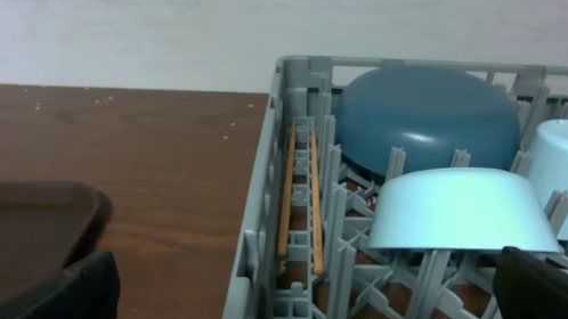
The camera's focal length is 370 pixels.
**Question:** Estimate the camera's range to the spot at pixel (306,9).
(a) 125.4 cm
(b) 81.5 cm
(c) 52.9 cm
**Answer:** (c)

**Question:** From the camera's point of view, which is nearer: the spot at pixel (240,299) or the spot at pixel (437,97)?
(a) the spot at pixel (240,299)
(b) the spot at pixel (437,97)
**Answer:** (a)

**Question:** please estimate depth for the spot at pixel (510,57)
(a) 18.8 cm
(b) 91.7 cm
(c) 54.1 cm
(d) 31.9 cm
**Answer:** (c)

**Question:** What's the z-distance of the spot at pixel (127,268) from the camera?
(a) 20.7 cm
(b) 31.3 cm
**Answer:** (b)

**Question:** How much distance separates the camera from the spot at pixel (343,51)?
(a) 29.3 cm
(b) 55.6 cm
(c) 105.8 cm
(d) 201.2 cm
**Answer:** (b)

**Question:** I'd like the distance from the camera to the spot at pixel (463,90).
(a) 112.4 cm
(b) 36.6 cm
(c) 64.2 cm
**Answer:** (b)

